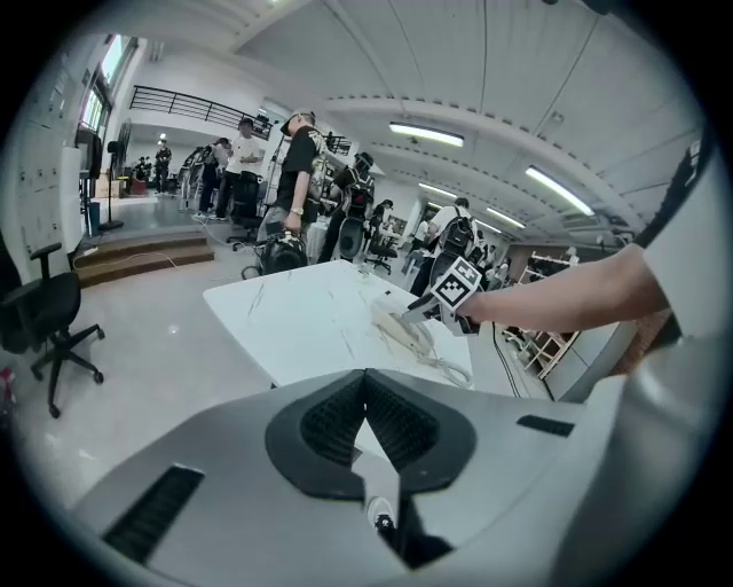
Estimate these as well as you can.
Q: Depth to the point at (x=457, y=287), please.
A: roughly 1.1 ft
Q: At what distance from the camera does the point at (x=269, y=304) appear?
A: roughly 1.4 ft
Q: How far does the point at (x=428, y=189) lie from the point of view of this shot?
A: roughly 14.3 ft
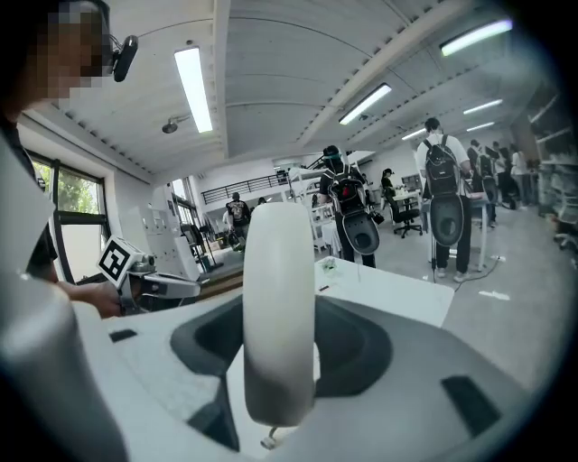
Q: Depth to the point at (x=340, y=125), please.
A: roughly 9.3 ft
Q: At what distance from the camera does the point at (x=185, y=241) appear?
A: roughly 8.7 ft
Q: How far does the point at (x=227, y=181) lie from the point of view of this shot?
A: roughly 15.7 ft
